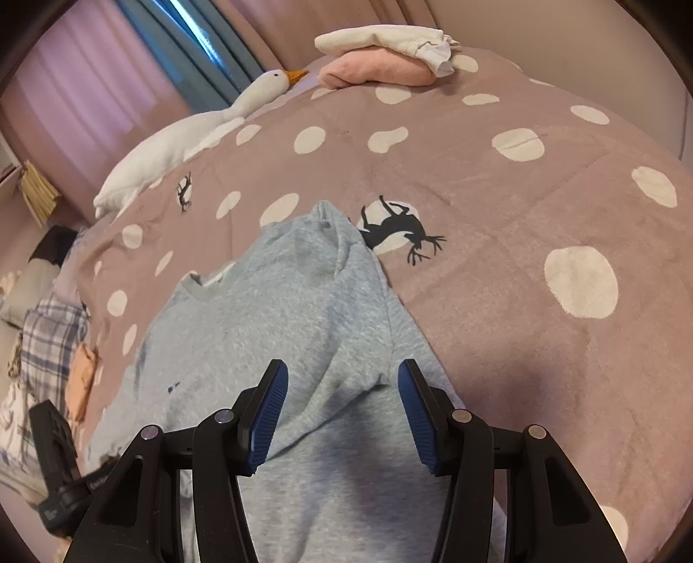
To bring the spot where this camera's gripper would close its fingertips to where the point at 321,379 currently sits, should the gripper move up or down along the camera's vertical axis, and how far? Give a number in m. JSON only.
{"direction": "down", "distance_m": 0.021}

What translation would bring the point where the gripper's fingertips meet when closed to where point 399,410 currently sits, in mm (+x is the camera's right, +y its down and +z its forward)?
(31, 31, 20)

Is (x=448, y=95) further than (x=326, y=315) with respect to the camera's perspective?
Yes

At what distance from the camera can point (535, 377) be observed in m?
0.125

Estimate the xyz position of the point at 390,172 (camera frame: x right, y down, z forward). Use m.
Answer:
(0.052, -0.150, 0.291)

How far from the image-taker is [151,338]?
0.338 metres

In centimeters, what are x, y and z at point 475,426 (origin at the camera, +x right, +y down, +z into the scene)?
(3.9, 3.8, 6.6)

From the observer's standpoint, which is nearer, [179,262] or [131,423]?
[131,423]

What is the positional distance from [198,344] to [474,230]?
1.017 feet

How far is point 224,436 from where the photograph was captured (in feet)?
0.210

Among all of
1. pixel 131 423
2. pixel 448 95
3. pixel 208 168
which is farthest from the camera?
pixel 208 168

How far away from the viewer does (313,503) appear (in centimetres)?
13.3

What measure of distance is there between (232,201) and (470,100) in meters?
0.477

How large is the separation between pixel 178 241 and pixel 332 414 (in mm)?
535

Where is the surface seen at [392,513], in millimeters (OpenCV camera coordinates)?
(26, 121, 113)

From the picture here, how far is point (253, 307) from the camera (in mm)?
262

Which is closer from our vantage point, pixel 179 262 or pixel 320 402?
pixel 320 402

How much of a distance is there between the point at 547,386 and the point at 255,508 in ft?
0.694

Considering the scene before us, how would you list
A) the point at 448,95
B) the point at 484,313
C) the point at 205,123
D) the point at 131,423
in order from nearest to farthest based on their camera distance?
the point at 484,313 → the point at 131,423 → the point at 448,95 → the point at 205,123

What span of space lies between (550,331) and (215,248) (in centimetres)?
44.6

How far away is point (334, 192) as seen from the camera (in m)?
0.317

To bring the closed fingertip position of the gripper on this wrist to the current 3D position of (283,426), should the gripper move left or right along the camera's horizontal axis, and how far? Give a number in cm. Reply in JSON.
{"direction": "left", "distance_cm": 4.5}

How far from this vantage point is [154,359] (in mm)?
307

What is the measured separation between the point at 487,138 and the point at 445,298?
23.5 centimetres

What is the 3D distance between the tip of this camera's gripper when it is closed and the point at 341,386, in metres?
0.044

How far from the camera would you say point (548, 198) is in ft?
0.589

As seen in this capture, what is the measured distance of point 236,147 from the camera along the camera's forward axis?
0.494 metres
